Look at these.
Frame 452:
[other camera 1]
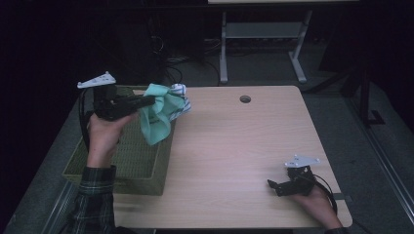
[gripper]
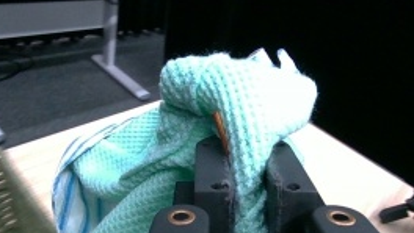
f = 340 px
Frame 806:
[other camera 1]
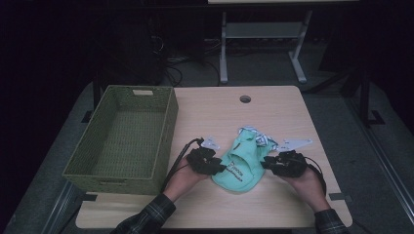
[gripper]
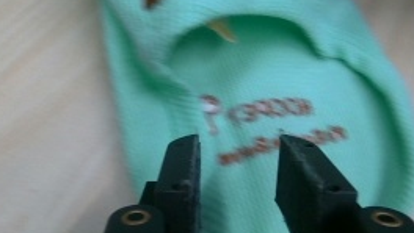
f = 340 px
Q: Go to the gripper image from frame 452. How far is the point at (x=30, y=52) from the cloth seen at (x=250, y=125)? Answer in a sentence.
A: The vector from the point at (x=30, y=52) to the cloth seen at (x=250, y=125) has a length of 2.20 m.
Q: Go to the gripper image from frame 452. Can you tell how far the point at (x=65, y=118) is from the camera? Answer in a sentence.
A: The point at (x=65, y=118) sits 1.58 m from the camera.
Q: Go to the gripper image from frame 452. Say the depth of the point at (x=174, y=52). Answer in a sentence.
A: Measured from the camera, the point at (x=174, y=52) is 1.84 m away.
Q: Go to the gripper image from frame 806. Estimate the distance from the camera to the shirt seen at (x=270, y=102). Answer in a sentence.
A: The z-distance from the camera to the shirt seen at (x=270, y=102) is 0.17 m.
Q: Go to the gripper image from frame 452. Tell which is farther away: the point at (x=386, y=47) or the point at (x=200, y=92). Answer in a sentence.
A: Looking at the point at (x=386, y=47) and the point at (x=200, y=92), the one further back is the point at (x=386, y=47).
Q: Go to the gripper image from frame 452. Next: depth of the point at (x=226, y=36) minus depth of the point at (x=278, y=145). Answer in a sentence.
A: The point at (x=226, y=36) is farther from the camera than the point at (x=278, y=145) by 1.57 m.
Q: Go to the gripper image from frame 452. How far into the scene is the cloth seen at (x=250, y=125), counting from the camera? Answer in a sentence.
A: The distance from the camera to the cloth seen at (x=250, y=125) is 0.09 m.
